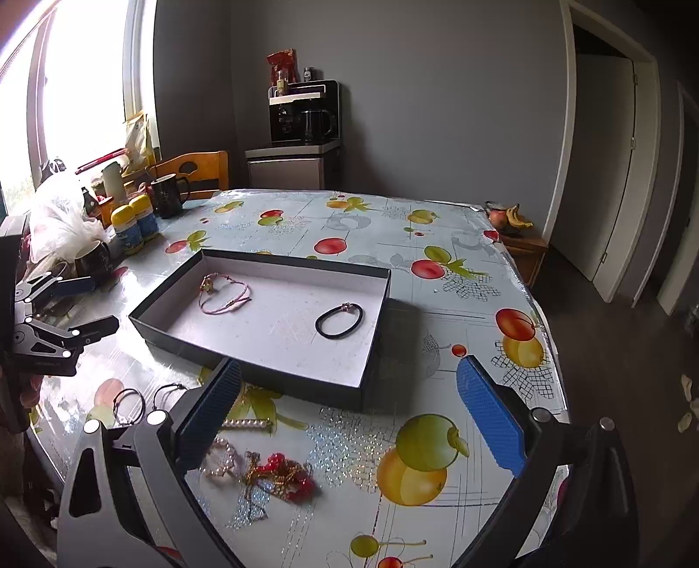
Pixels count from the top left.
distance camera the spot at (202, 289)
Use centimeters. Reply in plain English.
It's 33.9 cm away.
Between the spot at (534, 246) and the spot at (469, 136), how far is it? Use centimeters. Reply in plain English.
Looks like 65.8 cm.
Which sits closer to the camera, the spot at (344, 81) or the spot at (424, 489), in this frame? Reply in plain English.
I'd say the spot at (424, 489).
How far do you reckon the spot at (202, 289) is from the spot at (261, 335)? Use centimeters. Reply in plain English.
They're about 12.7 cm apart.
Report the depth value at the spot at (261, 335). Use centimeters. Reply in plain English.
28.8 cm from the camera.
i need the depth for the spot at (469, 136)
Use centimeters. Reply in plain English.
Roughly 115.1 cm from the viewpoint.
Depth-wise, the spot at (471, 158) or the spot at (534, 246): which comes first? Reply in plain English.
The spot at (534, 246) is in front.
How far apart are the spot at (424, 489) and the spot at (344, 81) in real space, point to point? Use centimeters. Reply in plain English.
About 158.3 cm, straight-line.
